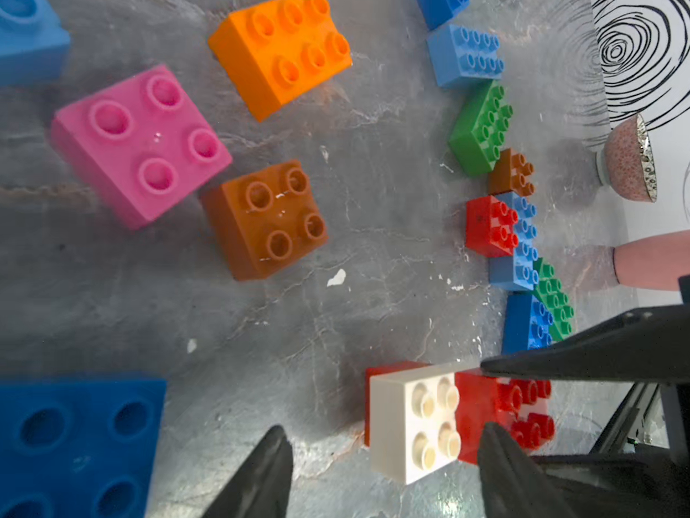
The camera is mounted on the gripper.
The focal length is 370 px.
**Question:** If the picture were mirrored vertically, on which side of the orange brick at pixel 278,45 would the pink brick at pixel 134,137 show up, left or right?
**Answer:** left

**Question:** Which side of the orange brick at pixel 278,45, left or right as the camera sees it, would you poke so that it slides farther from the pink brick at pixel 134,137?
**Answer:** left

